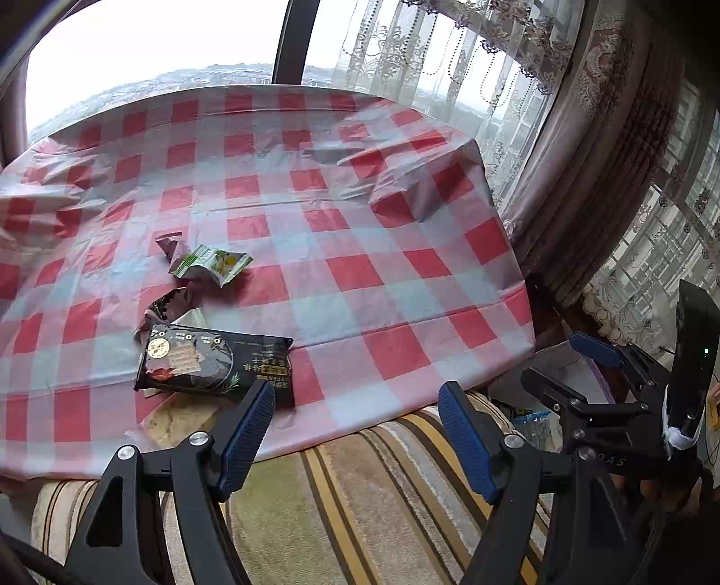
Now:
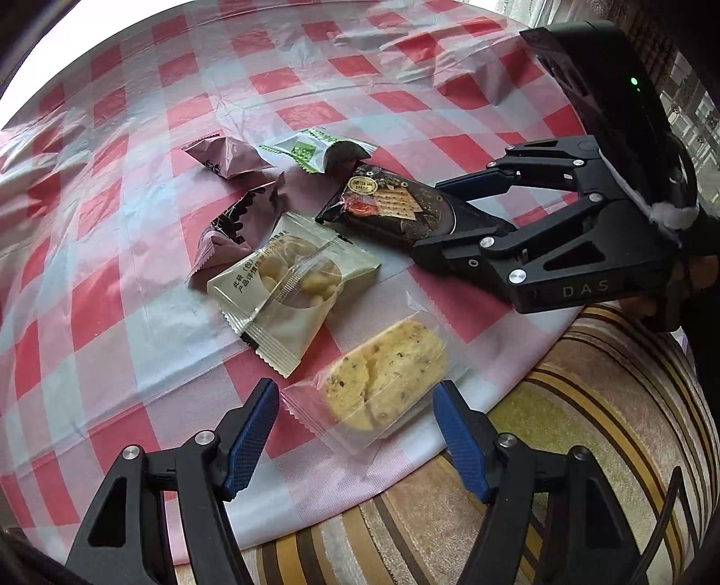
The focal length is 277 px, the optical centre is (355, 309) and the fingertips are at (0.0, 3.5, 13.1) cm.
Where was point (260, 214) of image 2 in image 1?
[179, 305]
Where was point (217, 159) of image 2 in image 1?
[171, 254]
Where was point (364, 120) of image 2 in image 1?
[282, 238]
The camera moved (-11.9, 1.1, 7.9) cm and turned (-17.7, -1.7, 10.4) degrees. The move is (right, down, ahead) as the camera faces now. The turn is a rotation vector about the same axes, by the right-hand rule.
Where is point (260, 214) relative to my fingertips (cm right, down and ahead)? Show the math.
Same point in image 1: (179, 305)
Lens distortion: too large to triangulate
Depth by eye: about 14.7 cm
Right of the camera: about -5.5 cm
Down from the camera: about -5.5 cm
From the fingertips = (right, down, depth) - fingertips = (-5.5, -5.5, 14.7) - (0.0, 3.5, 13.1) = (-5.5, -9.0, 1.6) cm
If I closed now, would that point be between the fingertips? no
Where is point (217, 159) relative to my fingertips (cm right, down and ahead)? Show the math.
Same point in image 1: (171, 254)
Lens distortion: too large to triangulate
Depth by eye: about 17.4 cm
Right of the camera: about -10.8 cm
Down from the camera: about -11.8 cm
From the fingertips = (right, down, depth) - fingertips = (-10.8, -11.8, 17.4) - (0.0, 3.5, 13.1) = (-10.8, -15.3, 4.3) cm
If I closed now, would that point be between the fingertips? no
